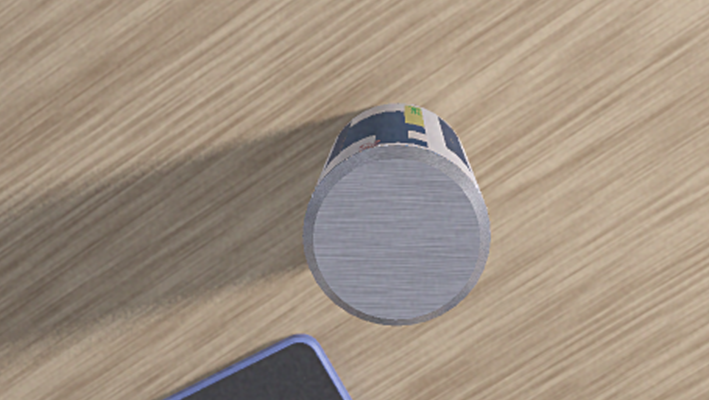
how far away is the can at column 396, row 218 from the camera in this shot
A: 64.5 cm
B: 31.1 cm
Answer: B
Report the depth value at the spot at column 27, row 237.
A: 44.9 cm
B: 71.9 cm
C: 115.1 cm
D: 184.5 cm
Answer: A
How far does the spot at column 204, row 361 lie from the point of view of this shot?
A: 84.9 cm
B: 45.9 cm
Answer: B
